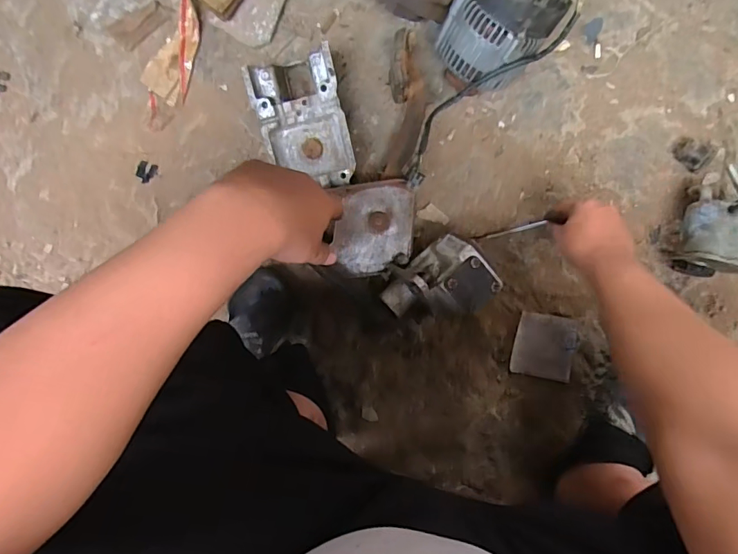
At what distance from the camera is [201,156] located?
2.436ft

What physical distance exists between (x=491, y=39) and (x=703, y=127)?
38.0cm

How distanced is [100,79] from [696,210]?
0.93m

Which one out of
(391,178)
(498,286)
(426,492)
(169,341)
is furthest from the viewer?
(391,178)

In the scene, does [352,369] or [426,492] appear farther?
[352,369]

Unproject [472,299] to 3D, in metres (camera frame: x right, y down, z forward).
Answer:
(0.136, 0.030, 0.597)

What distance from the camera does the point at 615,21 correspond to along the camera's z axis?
0.70 meters

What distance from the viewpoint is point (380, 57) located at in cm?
72.2

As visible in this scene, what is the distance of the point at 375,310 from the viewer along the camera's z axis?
0.74 m

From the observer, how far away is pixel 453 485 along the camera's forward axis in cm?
70.8

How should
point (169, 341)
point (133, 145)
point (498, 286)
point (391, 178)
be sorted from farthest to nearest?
point (133, 145) → point (391, 178) → point (498, 286) → point (169, 341)

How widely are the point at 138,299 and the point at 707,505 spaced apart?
364 mm

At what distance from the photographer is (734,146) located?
2.225ft

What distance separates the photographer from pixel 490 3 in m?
0.56

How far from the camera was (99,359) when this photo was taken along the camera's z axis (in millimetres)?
239

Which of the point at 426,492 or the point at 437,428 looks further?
the point at 437,428

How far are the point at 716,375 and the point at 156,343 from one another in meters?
0.38

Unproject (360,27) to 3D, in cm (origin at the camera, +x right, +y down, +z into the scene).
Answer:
(-1.4, -39.8, 72.3)

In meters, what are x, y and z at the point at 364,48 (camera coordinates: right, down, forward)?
(-0.007, -0.366, 0.725)

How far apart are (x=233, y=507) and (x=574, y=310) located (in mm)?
564

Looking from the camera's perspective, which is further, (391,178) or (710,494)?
(391,178)

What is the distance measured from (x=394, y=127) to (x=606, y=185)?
13.64 inches

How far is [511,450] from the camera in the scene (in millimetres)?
708
